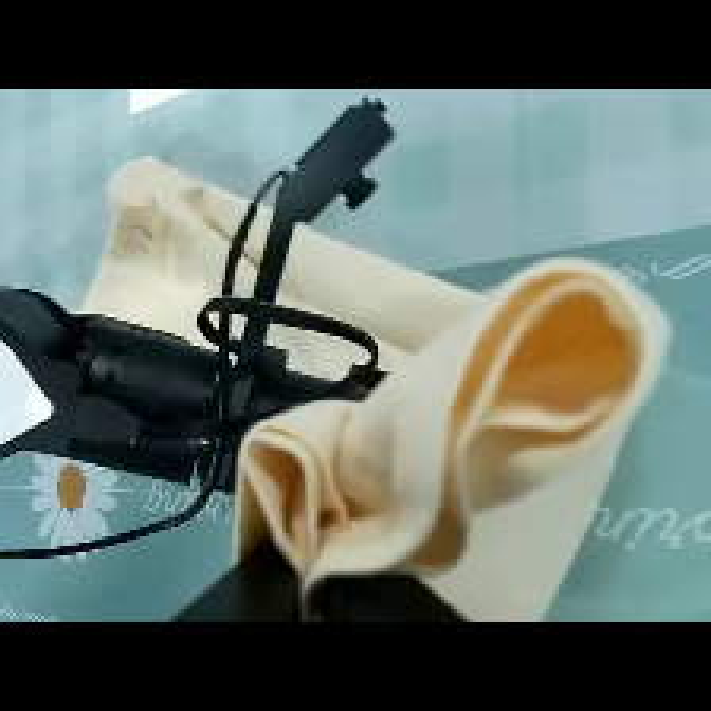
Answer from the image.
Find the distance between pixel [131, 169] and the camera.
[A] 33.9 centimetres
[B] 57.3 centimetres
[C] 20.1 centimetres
B
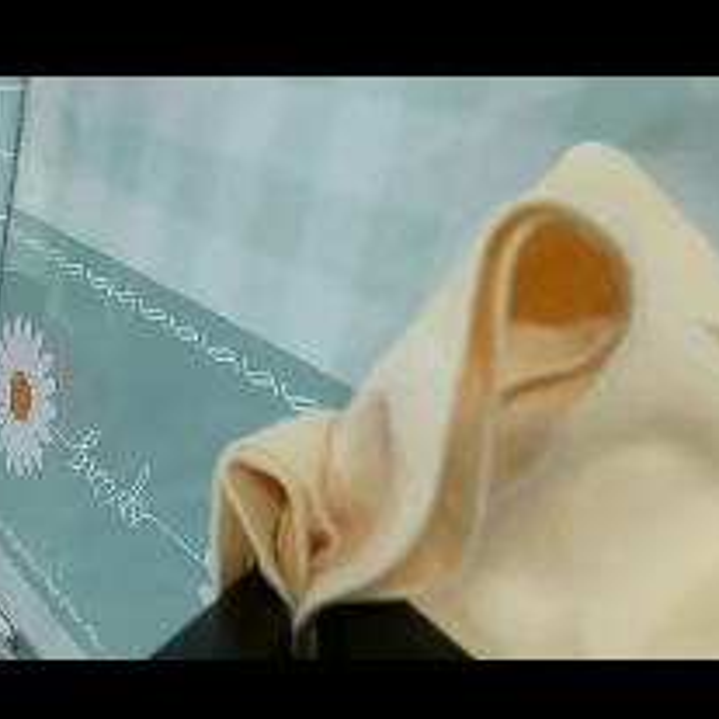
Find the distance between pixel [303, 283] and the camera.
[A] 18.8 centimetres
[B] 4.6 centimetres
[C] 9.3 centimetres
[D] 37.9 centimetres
D
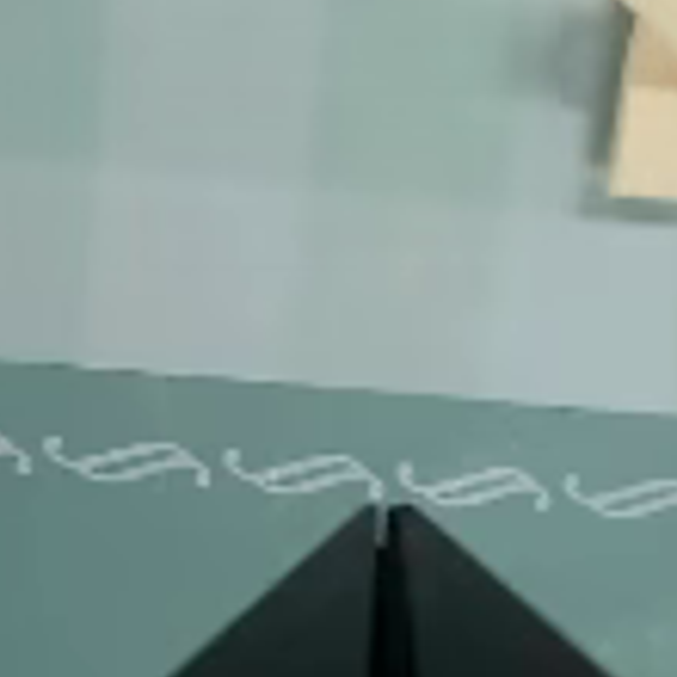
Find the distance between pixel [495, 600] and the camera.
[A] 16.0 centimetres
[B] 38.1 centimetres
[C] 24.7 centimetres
A
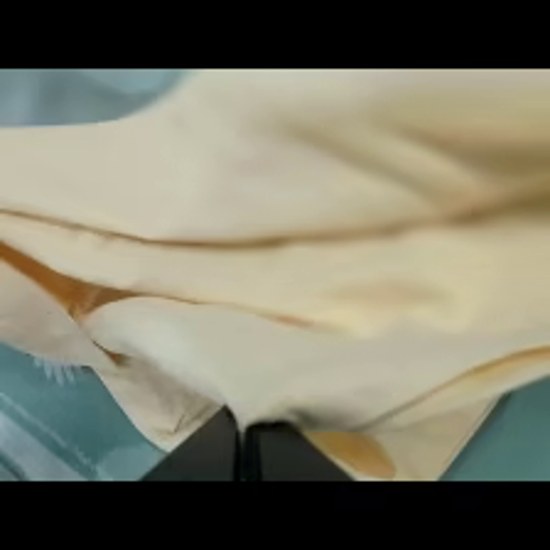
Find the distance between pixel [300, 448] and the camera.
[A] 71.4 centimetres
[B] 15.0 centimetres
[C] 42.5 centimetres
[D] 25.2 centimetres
B
